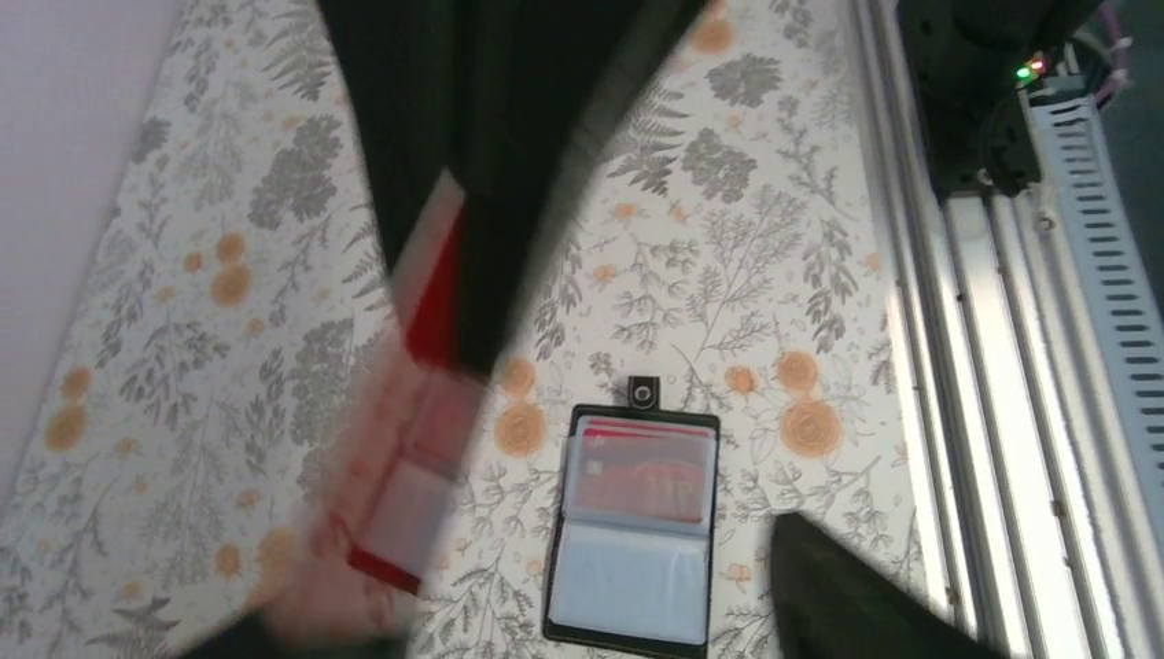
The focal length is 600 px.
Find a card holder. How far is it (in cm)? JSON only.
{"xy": [627, 584], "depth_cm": 37.7}
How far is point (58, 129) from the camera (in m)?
0.543
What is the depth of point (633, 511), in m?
0.390
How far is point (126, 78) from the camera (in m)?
0.613
